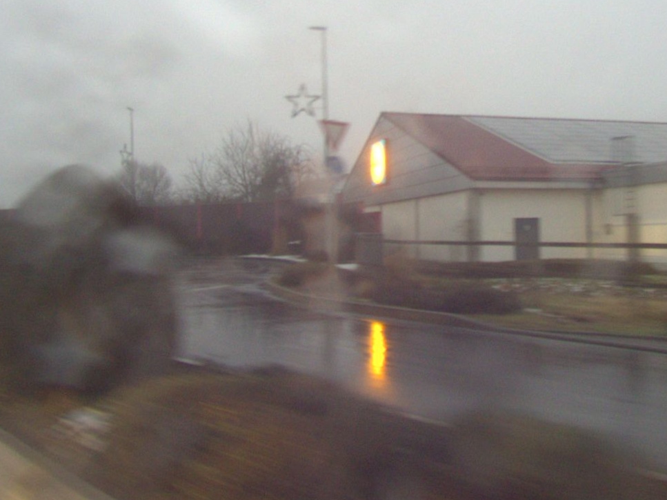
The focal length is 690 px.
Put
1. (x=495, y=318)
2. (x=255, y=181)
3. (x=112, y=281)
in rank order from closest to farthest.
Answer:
(x=112, y=281) < (x=495, y=318) < (x=255, y=181)

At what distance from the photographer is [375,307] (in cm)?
1236

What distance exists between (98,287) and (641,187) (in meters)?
24.9

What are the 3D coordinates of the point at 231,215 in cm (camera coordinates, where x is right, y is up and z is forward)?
(-563, 187, 3852)

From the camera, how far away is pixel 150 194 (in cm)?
607

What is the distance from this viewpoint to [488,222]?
1085 inches

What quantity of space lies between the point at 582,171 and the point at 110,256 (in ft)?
86.6

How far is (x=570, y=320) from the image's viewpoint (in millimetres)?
10503

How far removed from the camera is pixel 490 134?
118 ft

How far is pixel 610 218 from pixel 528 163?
13.9 feet

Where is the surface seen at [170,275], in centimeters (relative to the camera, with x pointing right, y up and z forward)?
(-137, -20, 595)

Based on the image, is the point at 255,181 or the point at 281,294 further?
the point at 255,181

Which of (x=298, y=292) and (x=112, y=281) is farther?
(x=298, y=292)

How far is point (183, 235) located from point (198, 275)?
36 centimetres

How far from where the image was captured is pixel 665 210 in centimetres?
2467

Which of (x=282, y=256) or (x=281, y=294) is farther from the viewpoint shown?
(x=282, y=256)

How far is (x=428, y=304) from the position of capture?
458 inches

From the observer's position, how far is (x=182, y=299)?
593cm

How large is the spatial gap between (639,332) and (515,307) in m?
2.16

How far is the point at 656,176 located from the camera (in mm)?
24850

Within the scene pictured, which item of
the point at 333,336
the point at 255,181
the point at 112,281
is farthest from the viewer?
the point at 255,181

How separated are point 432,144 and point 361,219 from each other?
6.84m

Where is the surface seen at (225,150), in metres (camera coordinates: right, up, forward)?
(-10.80, 9.71, 69.21)
